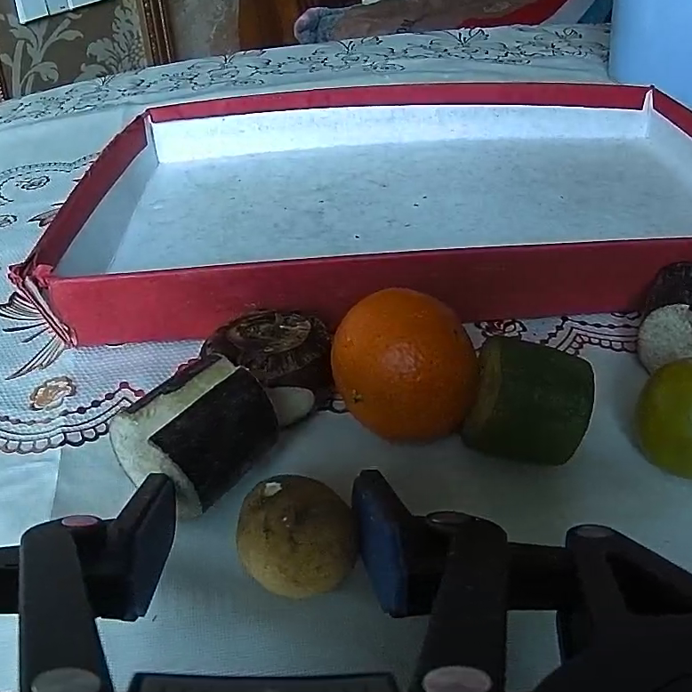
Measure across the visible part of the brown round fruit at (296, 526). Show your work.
True span ~ 2.7 cm
Opposite edges: (296, 475), (296, 599)
Span in pixels = 599 - 475 = 124 px
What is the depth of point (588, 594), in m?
0.074
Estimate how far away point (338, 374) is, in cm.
17.7
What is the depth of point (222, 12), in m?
1.202
